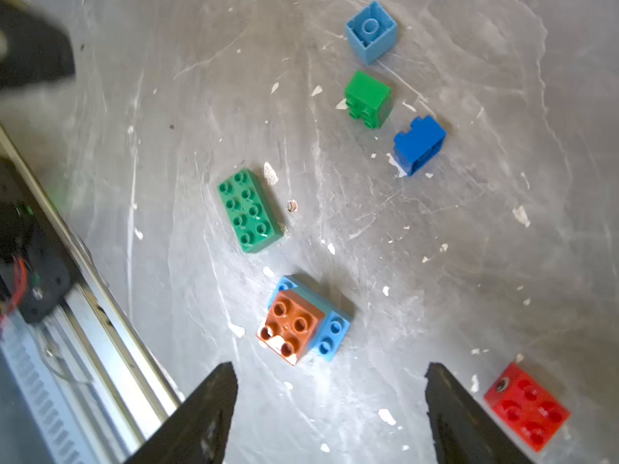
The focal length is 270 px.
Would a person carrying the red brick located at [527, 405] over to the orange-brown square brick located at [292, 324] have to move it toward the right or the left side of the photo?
left
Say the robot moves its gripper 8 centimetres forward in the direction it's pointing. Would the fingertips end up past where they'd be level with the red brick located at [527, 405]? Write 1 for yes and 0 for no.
1
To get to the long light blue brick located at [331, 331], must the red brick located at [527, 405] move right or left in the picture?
left
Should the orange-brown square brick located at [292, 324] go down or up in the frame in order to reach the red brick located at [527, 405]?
down
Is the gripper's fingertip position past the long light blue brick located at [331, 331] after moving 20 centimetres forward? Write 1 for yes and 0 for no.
1
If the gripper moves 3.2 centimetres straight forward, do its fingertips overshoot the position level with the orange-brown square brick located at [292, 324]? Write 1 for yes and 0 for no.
0
